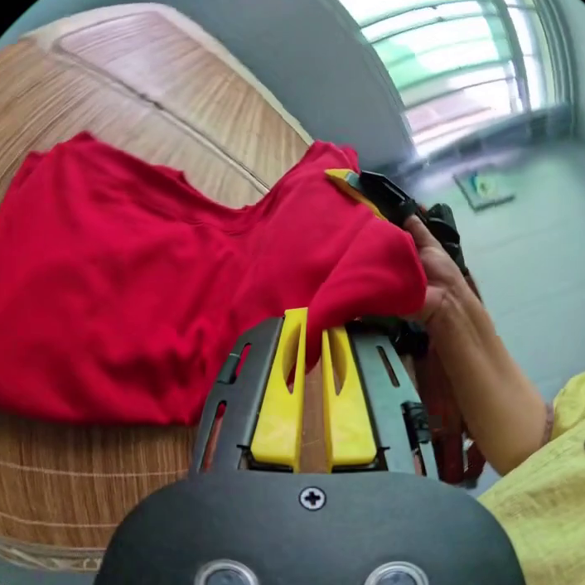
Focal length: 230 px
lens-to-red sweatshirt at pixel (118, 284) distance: 23 centimeters.
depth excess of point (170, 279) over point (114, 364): 9 centimeters.
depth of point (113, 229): 24 centimeters.
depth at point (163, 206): 31 centimeters.
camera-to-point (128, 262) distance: 24 centimeters.
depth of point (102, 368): 19 centimeters.
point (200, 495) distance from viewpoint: 4 centimeters.
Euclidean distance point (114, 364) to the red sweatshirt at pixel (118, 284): 9 centimeters.
